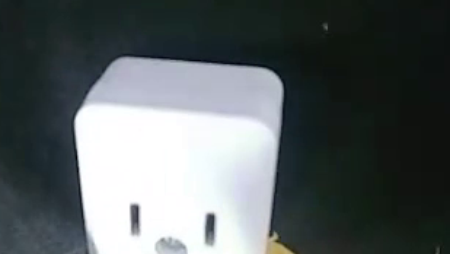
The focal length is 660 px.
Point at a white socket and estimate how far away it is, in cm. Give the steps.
Pixel: (179, 187)
Endpoints: (82, 205), (269, 220)
Size in the image = √((269 − 82)² + (220 − 205)²) = 188 px
Real size ≈ 3.1 cm
Distance = focal length × real size ÷ size in the image = 660 × 3.1 ÷ 188 = 10.9 cm
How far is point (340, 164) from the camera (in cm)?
13.0
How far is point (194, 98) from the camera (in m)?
0.101
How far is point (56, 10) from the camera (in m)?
0.112
